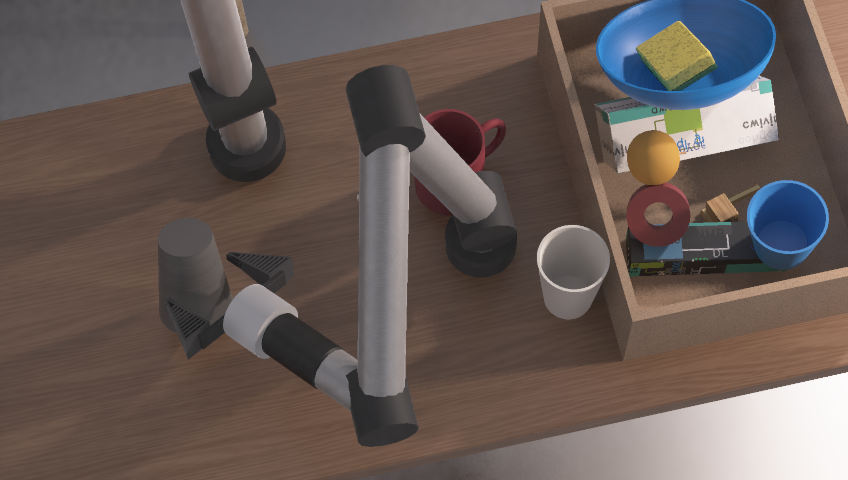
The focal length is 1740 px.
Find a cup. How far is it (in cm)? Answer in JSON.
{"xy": [571, 269], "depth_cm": 195.2}
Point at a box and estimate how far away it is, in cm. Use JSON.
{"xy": [698, 252], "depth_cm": 193.1}
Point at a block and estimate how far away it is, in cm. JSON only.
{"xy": [721, 209], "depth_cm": 196.1}
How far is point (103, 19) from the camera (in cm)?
291.1
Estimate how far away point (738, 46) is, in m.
1.969
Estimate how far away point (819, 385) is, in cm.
262.2
